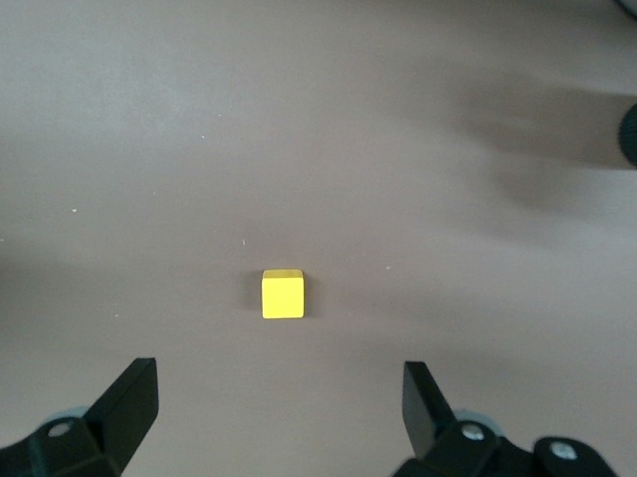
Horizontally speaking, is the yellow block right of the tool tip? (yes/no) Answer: No.
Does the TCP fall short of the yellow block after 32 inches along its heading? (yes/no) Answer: No.
